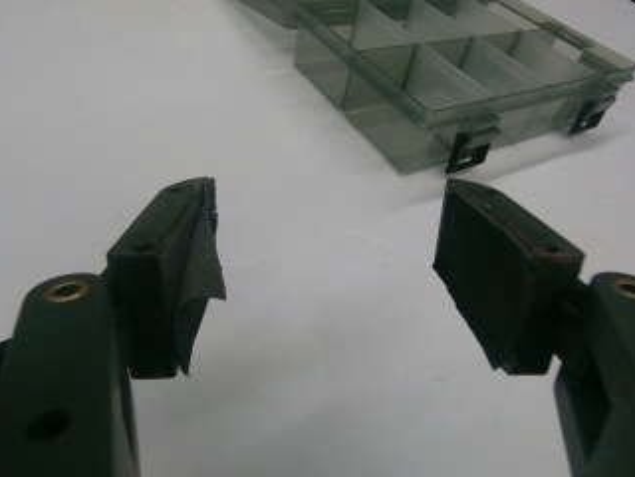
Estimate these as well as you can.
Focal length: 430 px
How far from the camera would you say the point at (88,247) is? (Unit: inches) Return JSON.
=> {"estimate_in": 6.7}
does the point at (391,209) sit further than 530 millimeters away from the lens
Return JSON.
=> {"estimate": false}
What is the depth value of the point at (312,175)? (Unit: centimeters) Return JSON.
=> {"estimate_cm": 22.4}
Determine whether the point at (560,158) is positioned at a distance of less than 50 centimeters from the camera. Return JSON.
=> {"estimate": true}
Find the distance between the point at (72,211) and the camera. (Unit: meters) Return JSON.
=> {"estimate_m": 0.180}
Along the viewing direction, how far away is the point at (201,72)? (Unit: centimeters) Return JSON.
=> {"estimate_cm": 27.3}
